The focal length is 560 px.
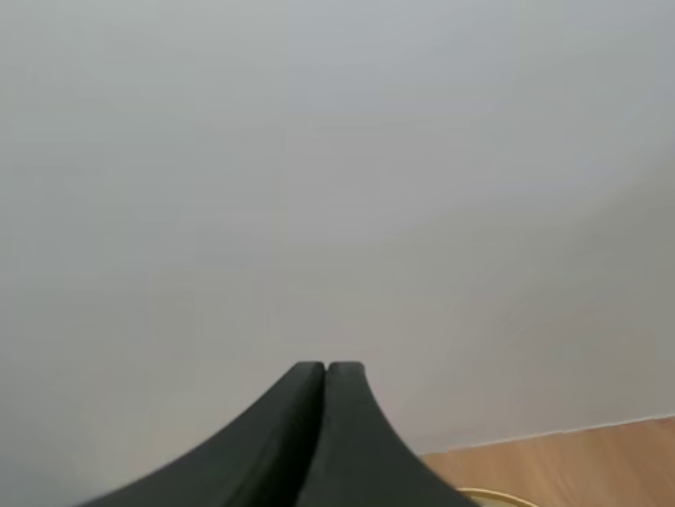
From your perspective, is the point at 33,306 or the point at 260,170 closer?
the point at 260,170

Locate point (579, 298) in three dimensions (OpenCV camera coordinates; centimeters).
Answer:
(19.7, 3.6, 43.9)

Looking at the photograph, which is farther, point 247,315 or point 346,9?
point 247,315

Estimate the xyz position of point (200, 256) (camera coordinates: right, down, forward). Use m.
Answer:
(-0.107, 0.002, 0.455)

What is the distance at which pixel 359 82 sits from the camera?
15.58 inches

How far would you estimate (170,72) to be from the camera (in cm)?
40.3

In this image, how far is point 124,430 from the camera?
52.2 cm

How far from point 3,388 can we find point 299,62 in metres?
0.38

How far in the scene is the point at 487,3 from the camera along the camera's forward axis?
0.37m

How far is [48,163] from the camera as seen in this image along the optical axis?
17.13 inches

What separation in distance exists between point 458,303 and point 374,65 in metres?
0.20

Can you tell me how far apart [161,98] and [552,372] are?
1.245 ft

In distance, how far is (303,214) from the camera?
0.43 m

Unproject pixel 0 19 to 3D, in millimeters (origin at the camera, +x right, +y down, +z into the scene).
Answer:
(-230, -161, 400)

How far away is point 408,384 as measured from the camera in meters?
0.48

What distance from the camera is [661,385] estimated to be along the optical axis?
1.508 feet

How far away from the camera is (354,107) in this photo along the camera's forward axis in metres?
0.40

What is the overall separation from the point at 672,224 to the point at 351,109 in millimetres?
264

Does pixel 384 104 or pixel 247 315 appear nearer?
pixel 384 104

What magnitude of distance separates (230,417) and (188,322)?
9.7cm

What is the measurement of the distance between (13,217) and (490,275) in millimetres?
375
